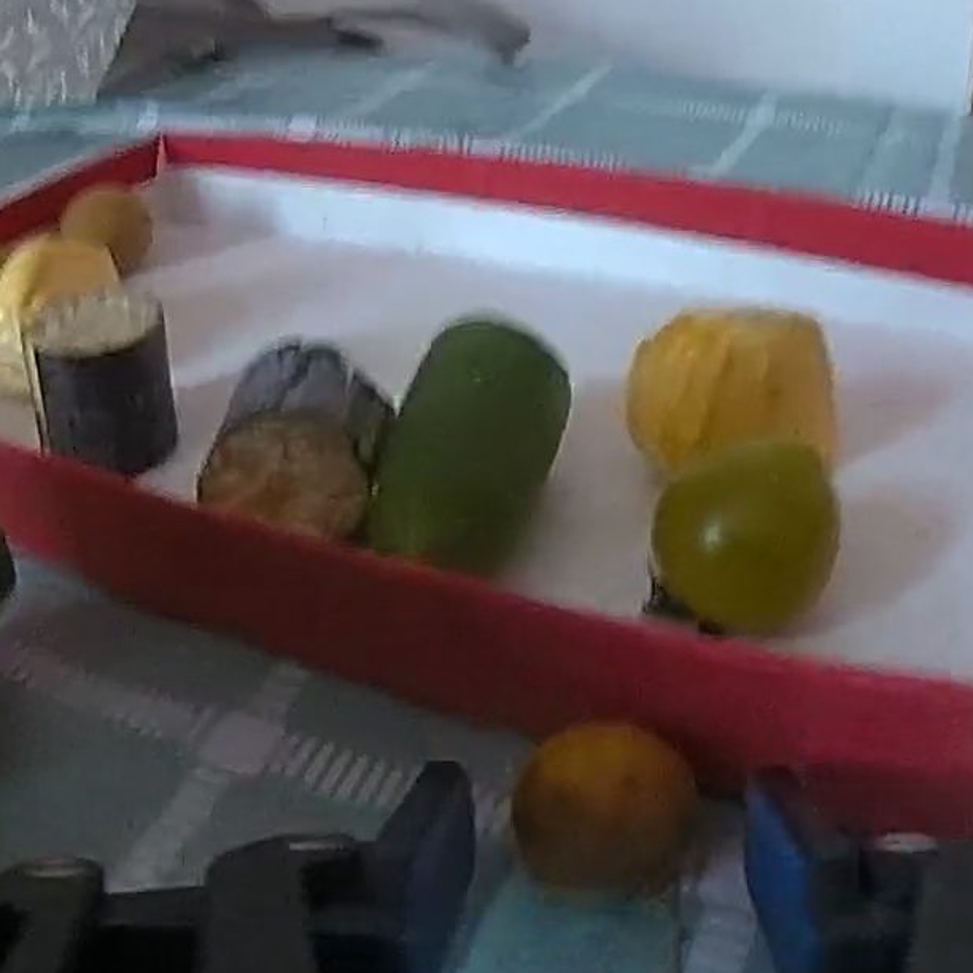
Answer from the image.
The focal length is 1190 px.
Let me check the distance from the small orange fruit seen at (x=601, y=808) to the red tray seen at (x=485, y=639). 41 mm
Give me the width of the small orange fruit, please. 26 mm
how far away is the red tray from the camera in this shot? 181 mm
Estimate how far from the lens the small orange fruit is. 149 mm
